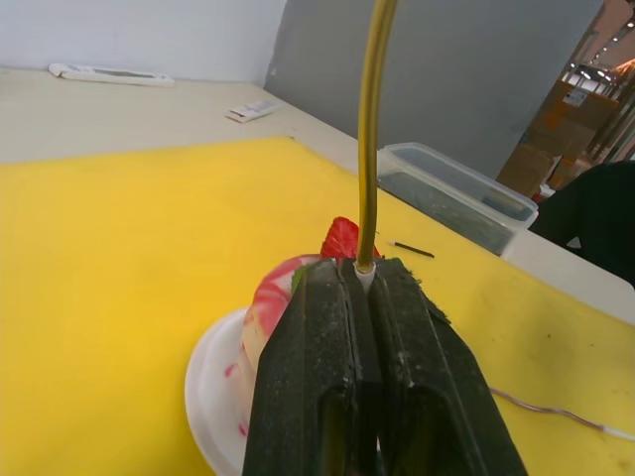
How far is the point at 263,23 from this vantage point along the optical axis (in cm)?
83.4

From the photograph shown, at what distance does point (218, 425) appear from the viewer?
168 millimetres

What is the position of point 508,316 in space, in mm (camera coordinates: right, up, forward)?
(174, -73, 353)

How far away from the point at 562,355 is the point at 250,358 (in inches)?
11.59

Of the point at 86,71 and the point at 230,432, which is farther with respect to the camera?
the point at 86,71

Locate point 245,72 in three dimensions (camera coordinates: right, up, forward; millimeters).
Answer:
(-158, 362, 867)

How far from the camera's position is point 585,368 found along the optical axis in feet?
1.054

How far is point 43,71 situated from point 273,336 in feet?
2.187

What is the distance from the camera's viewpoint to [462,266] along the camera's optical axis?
1.341 ft

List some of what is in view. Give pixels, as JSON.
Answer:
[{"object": "candle", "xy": [369, 129]}]

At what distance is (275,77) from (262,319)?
2.763ft

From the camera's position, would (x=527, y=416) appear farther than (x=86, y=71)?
No

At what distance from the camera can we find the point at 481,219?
46.8cm

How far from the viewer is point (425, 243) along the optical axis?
1.397 ft

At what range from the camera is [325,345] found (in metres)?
0.061

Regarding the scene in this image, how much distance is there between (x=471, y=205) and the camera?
470 mm

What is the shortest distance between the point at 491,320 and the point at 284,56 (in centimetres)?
74.7

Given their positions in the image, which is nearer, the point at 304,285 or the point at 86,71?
the point at 304,285
